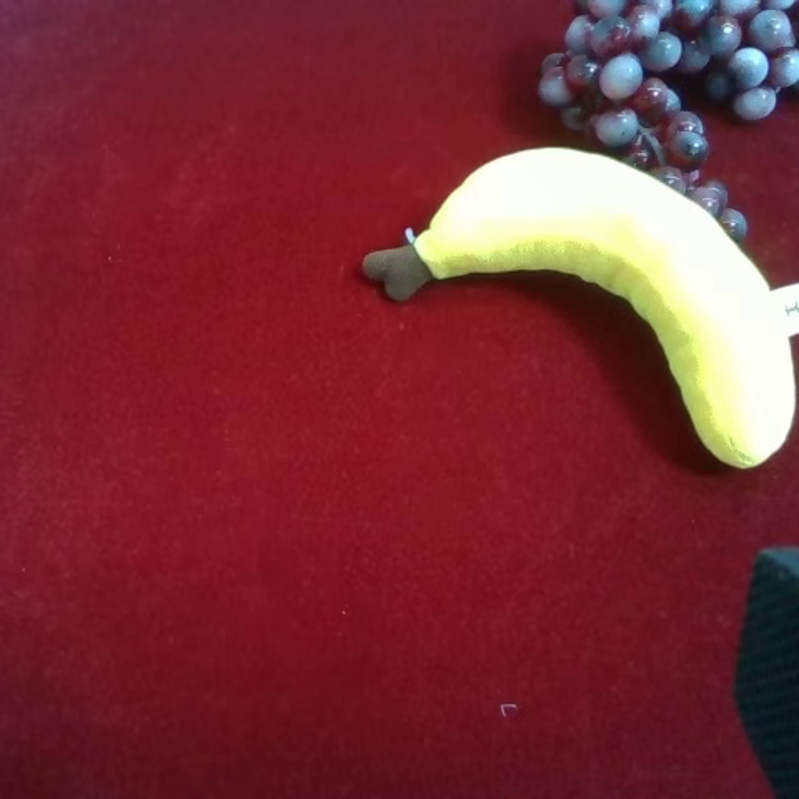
The gap from the gripper tips to the banana is around 33.3 centimetres.
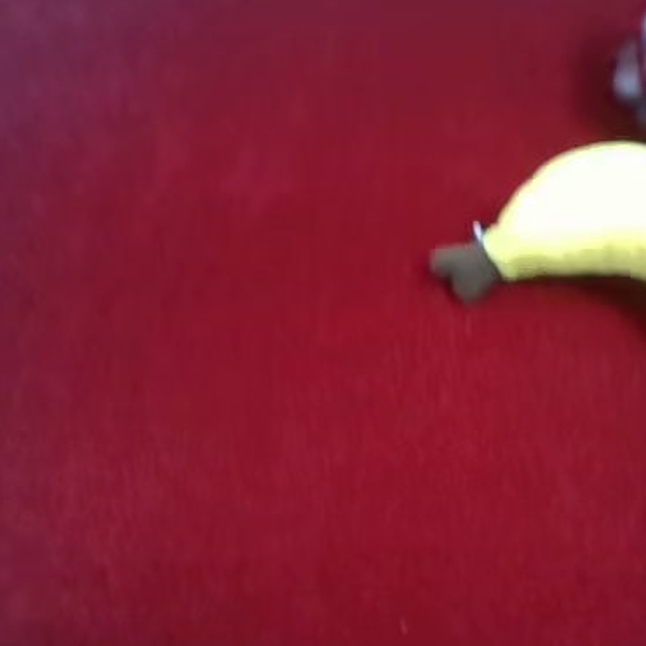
The gap from the gripper tips to the banana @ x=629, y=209 is around 33.4 centimetres.
